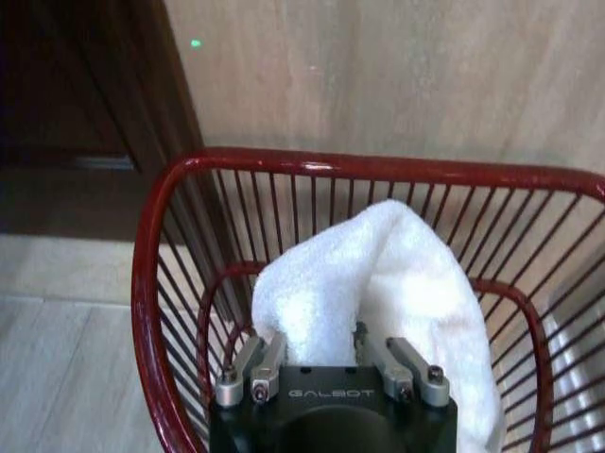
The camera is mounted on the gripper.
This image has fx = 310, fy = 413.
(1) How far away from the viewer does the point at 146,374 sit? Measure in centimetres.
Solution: 19.7
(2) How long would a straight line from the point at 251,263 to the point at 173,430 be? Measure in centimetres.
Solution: 24.4
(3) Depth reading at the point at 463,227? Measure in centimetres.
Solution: 34.2
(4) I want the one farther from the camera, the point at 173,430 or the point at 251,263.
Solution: point at 251,263
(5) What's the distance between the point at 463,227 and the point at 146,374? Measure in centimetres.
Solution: 32.3
